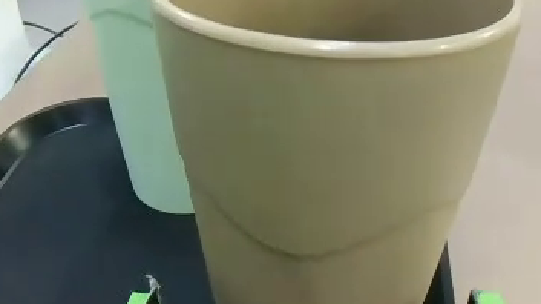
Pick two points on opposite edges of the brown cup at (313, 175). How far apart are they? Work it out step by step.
Real size ≈ 6.8 cm
Edge pixels: (192, 197), (480, 145)
Apparent size = √((480 - 192)² + (197 - 145)²) = 293 px
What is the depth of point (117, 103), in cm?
25.1
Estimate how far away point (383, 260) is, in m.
0.125
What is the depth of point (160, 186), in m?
0.273
